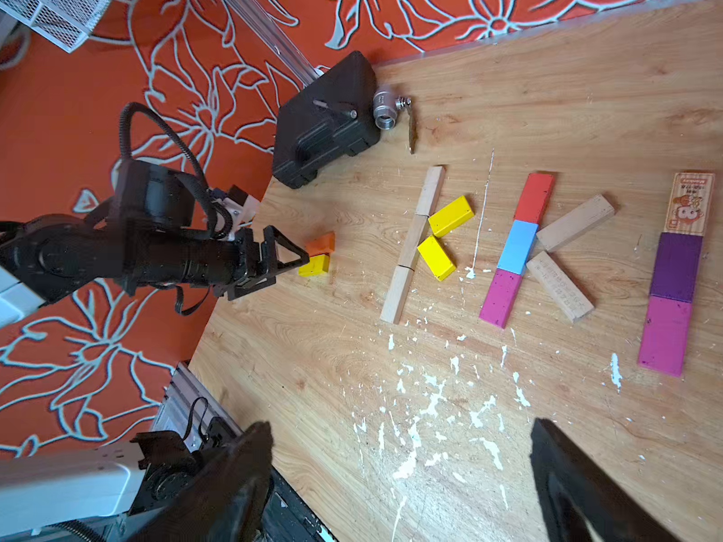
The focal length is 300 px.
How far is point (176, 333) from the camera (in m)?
0.68
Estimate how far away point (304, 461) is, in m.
0.44
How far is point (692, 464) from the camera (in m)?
0.25
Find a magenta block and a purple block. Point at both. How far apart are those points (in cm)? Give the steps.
Magenta block: pixel (669, 315), depth ~ 27.0 cm
Purple block: pixel (678, 258), depth ~ 28.0 cm
Gap across the image ~ 5.0 cm
Depth gap = 28.0 - 27.0 = 1.0 cm
Straight-line distance = sqrt(gap across the image**2 + depth gap**2) = sqrt(5.0**2 + 1.0**2) = 5.1 cm
